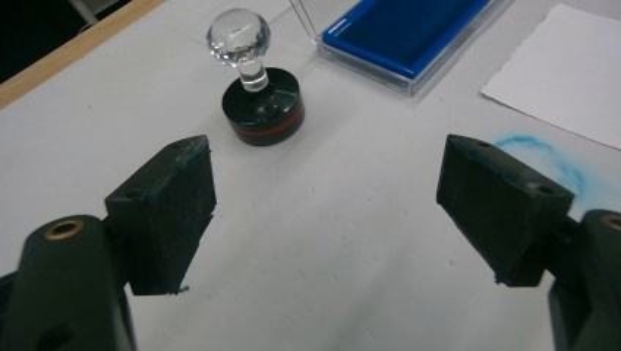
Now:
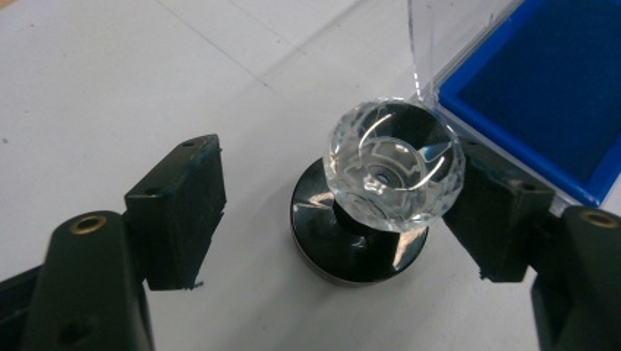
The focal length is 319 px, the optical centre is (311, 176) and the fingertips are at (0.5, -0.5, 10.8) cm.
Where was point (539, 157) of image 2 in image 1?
[383, 58]
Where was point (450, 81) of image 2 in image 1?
[332, 29]
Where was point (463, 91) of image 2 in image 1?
[341, 33]
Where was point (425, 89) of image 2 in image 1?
[319, 39]
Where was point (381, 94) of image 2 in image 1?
[299, 52]
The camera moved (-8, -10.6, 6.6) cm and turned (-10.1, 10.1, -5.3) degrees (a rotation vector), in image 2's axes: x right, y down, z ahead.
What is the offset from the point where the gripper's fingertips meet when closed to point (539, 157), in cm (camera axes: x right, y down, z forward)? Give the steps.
In image 1: (383, 58)
Lens distortion: small
With the camera's turn undone = (383, 58) rotated by (10.1, -10.1, 5.3) degrees = (343, -1)
Shift in x = 343 − 539 = -196 px
Pixels from centre = 343 − 311 = 32 px
Depth = (focal length × move right − pixels from centre × move ahead) / shift = (319 × (-8) − 32 × 6.6) / (-196) = (-2552 − 211.2) / (-196) = -2763.2 / (-196) = 14.1 cm
Right of the camera = (x − centre x) × depth / focal length = (539 − 311) × 14.1 / 319 = 10.1 cm
Down from the camera = (y − centre y) × depth / focal length = (157 − 176) × 14.1 / 319 = -0.8 cm
Offset = (right, down, depth) − fingertips = (10.1, -0.8, 14.1) − (0.5, -0.5, 10.8) = (9.6, -0.3, 3.3) cm
Between the fingers? no
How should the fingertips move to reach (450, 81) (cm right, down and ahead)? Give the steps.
In image 1: (332, 29)
Lens distortion: small
With the camera's turn undone = (332, 29) rotated by (10.1, -10.1, 5.3) degrees = (293, -46)
Shift in x = 293 − 450 = -157 px
Pixels from centre = 293 − 311 = -18 px
Depth = (focal length × move right − pixels from centre × move ahead) / shift = (319 × (-8) − (-18) × 6.6) / (-157) = (-2552 − (-118.8)) / (-157) = -2433.2 / (-157) = 15.5 cm
Right of the camera = (x − centre x) × depth / focal length = (450 − 311) × 15.5 / 319 = 6.8 cm
Down from the camera = (y − centre y) × depth / focal length = (81 − 176) × 15.5 / 319 = -4.6 cm
Offset = (right, down, depth) − fingertips = (6.8, -4.6, 15.5) − (0.5, -0.5, 10.8) = (6.3, -4.1, 4.7) cm
Between the fingers? no
